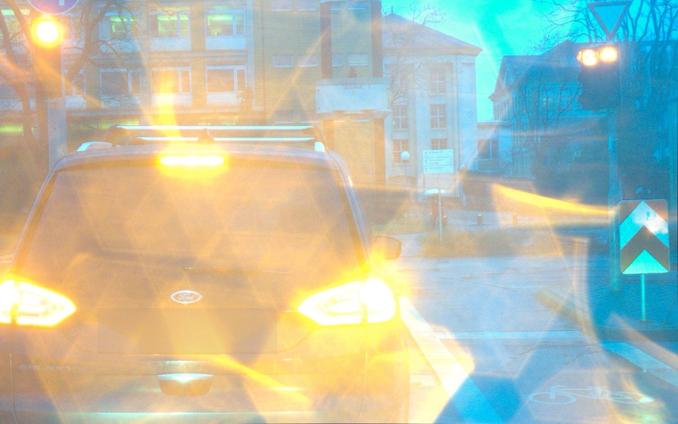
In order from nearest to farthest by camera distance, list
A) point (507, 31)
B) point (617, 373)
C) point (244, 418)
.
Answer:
point (244, 418)
point (617, 373)
point (507, 31)

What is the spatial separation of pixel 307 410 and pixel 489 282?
820cm

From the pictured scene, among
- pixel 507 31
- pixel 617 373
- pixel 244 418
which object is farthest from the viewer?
pixel 507 31

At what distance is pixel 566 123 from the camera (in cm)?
1262

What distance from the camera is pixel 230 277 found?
4.77 meters

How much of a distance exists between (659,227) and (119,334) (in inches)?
343

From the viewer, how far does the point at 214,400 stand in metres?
4.70

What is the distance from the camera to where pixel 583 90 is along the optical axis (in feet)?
41.0

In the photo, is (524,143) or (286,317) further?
(524,143)

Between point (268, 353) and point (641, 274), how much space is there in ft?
27.7

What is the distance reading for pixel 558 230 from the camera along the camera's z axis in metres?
12.6

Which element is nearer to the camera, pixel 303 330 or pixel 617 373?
pixel 303 330

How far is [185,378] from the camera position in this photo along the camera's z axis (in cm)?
469

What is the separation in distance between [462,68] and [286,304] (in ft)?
37.5

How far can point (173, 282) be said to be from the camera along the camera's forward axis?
15.6 ft

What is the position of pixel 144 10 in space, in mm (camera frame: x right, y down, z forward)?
(-2024, -2064, 12737)

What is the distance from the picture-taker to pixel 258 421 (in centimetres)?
471

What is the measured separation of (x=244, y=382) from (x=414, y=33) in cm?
1154

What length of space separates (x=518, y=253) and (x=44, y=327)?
8441 mm

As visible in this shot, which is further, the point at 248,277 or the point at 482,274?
the point at 482,274

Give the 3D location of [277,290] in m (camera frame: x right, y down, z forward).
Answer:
(-0.23, 0.32, 4.76)

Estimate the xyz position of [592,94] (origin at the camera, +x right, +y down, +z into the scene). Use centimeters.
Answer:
(263, -116, 1246)

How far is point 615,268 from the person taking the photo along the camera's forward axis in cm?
1250
